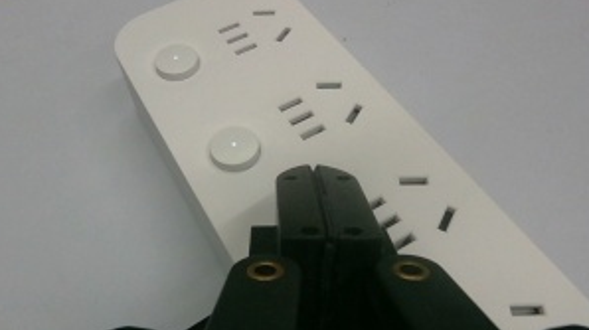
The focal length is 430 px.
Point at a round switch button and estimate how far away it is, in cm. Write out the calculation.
Pixel: (232, 147)
Endpoints: (210, 149), (259, 149)
Apparent size = 259 − 210 = 49 px
Physical size ≈ 1.4 cm
Distance = focal length × physical size ÷ apparent size = 430 × 1.4 ÷ 49 = 12.3 cm
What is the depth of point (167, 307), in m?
0.137
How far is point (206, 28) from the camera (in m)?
0.149
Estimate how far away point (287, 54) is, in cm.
14.2
